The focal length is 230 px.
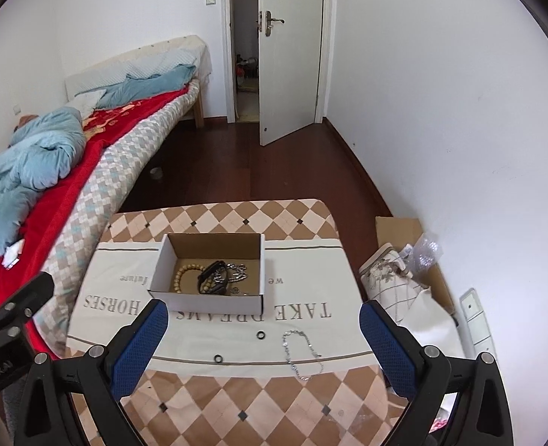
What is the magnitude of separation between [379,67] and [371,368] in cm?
141.4

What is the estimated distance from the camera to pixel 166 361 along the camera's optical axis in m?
0.29

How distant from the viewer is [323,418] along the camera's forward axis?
0.788ft

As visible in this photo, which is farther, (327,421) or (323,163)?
(323,163)

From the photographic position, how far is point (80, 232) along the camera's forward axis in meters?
0.47

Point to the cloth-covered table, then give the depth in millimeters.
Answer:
(227, 404), 254 millimeters

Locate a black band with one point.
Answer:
(210, 278)

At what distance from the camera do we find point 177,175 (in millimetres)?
1452

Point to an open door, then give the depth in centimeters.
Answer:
[287,59], 142.9 centimeters

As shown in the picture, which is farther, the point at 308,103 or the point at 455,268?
the point at 308,103

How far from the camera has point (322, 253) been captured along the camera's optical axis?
1.515 ft

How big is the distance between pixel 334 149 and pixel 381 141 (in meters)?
0.63

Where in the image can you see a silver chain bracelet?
(300, 351)

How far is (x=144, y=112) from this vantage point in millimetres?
1058

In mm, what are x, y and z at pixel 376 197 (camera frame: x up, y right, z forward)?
(153, 608, 1271)

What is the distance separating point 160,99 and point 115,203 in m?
1.01

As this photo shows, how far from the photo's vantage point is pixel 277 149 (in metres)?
1.72

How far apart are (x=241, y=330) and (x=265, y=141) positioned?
5.265 feet

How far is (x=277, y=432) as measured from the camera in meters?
0.23

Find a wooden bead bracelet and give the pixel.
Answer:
[180,273]

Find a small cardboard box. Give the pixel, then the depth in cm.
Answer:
(205,297), 31.1 cm

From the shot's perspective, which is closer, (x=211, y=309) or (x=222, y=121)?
(x=211, y=309)

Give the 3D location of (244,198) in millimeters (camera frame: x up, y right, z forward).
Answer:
(139, -163, 1287)
